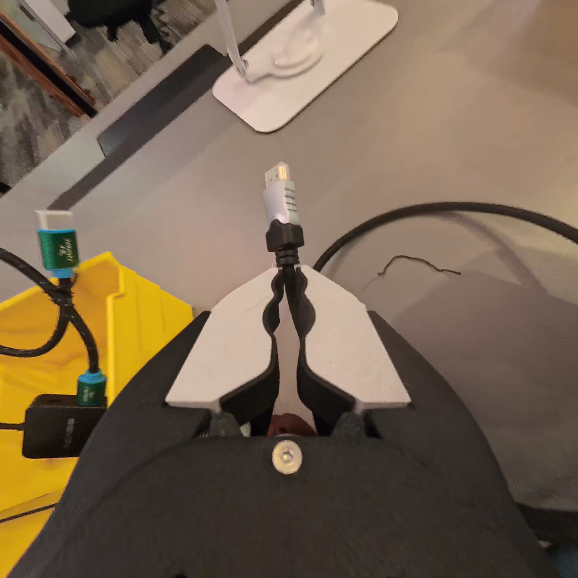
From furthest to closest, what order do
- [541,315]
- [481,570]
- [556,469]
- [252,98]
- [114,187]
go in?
[114,187]
[252,98]
[541,315]
[556,469]
[481,570]

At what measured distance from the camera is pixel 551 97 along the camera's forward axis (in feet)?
0.704

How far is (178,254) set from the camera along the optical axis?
11.38 inches

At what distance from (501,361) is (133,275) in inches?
10.79

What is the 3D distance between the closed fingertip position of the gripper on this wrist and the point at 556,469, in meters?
0.200

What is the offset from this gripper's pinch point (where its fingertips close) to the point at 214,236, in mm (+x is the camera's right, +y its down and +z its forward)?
(-86, -50, 138)

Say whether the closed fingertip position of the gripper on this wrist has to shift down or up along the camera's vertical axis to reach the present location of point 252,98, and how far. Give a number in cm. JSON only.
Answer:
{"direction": "up", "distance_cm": 24.9}

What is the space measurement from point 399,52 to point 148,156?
14.13 inches

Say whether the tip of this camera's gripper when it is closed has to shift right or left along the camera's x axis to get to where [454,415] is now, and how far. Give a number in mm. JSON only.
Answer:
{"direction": "right", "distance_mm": 41}

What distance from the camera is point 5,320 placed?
0.197 meters

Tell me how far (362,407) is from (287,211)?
10.2 cm

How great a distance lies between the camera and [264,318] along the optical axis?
90 millimetres

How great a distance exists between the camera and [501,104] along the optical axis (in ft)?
0.743

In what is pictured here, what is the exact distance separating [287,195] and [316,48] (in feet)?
1.053

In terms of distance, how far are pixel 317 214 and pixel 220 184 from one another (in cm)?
13.9

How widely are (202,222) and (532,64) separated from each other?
1.200ft

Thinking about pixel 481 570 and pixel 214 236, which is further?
pixel 214 236

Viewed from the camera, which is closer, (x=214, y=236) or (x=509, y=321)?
(x=509, y=321)

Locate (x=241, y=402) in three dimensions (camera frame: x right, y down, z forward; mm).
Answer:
(-13, 31, 67)

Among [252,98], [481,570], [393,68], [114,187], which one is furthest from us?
[114,187]

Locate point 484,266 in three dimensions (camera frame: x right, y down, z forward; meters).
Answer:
(0.153, -0.018, 0.190)

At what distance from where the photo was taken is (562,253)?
0.583 ft

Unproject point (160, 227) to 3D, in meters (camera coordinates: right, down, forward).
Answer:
(-0.166, -0.080, 0.313)

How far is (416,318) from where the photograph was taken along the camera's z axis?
193mm

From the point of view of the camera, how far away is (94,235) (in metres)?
0.348

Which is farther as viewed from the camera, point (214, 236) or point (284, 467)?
point (214, 236)

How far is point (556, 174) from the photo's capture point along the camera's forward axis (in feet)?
0.638
